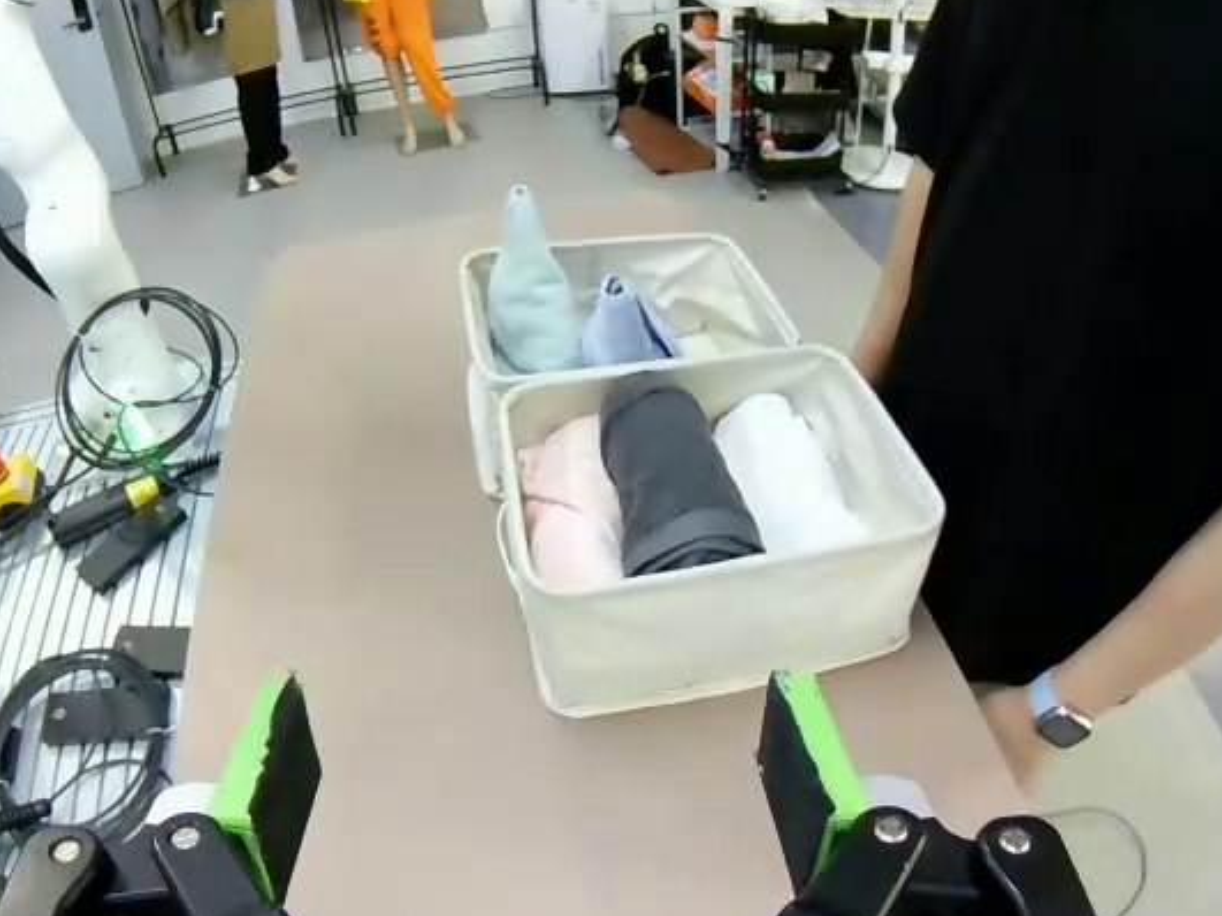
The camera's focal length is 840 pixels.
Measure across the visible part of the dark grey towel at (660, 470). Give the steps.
Actual size ~ 7.9 cm
Edge pixels: (612, 480), (720, 460)
Size in pixels = sqrt((720 - 612)**2 + (480 - 460)**2) = 110 px
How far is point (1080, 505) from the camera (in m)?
0.486
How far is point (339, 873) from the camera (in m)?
0.497
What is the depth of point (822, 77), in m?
3.006
